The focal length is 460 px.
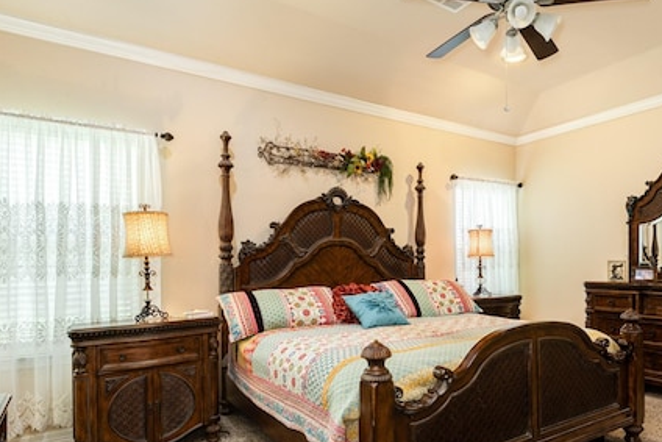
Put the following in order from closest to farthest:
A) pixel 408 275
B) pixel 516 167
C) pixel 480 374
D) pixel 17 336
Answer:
pixel 480 374
pixel 17 336
pixel 408 275
pixel 516 167

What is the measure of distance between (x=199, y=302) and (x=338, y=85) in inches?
92.6

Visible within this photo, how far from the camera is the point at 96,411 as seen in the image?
288cm

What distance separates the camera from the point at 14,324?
3221mm

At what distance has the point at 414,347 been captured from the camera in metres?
2.46

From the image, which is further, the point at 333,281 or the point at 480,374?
the point at 333,281

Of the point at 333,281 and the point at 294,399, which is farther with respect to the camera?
the point at 333,281

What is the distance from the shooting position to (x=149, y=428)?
2.98 m

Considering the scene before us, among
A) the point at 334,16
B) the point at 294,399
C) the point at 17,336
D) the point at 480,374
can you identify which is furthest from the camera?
the point at 334,16

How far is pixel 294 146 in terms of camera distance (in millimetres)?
4400

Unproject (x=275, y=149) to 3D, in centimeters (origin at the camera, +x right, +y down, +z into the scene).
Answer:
(-47, -63, 430)

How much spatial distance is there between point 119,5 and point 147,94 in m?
0.61

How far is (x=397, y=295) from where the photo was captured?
13.1 feet

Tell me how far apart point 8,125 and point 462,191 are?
408 centimetres

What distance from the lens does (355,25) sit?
3925 mm

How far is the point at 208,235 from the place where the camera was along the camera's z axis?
398cm

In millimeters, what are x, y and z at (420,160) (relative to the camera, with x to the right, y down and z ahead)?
(1024, -671, 5085)

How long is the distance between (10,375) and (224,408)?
1411 millimetres

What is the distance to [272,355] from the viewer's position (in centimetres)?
286

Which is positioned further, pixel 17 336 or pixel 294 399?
pixel 17 336

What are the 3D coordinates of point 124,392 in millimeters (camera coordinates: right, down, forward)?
(-1260, 1075, 2955)

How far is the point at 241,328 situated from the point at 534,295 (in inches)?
147

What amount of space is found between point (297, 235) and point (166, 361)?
159 cm
